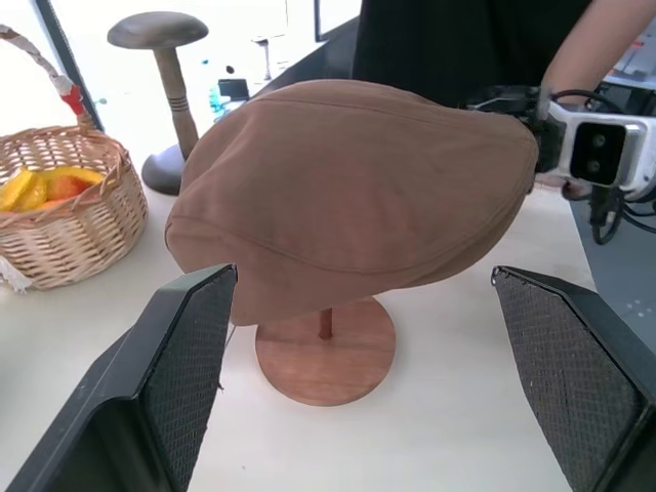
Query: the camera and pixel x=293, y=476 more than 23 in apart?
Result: No.
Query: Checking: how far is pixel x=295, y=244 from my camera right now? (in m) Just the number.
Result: 0.211
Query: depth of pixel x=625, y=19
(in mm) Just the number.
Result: 477
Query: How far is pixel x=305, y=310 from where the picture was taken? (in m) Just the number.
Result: 0.222
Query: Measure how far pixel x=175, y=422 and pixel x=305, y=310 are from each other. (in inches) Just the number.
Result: 6.1
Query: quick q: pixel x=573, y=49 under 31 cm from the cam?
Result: No.
